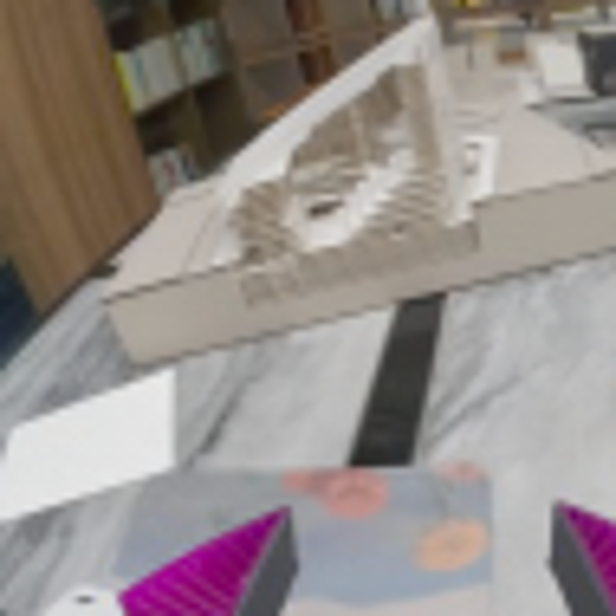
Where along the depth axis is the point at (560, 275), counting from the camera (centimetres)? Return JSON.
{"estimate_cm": 51.4}

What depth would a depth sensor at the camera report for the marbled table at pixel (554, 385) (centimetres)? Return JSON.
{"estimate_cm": 39.1}

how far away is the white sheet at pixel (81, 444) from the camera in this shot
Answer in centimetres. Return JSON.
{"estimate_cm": 50.0}

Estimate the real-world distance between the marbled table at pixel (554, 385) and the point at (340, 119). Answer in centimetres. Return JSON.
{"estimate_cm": 36.1}

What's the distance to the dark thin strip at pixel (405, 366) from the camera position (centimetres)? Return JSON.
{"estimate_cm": 46.7}

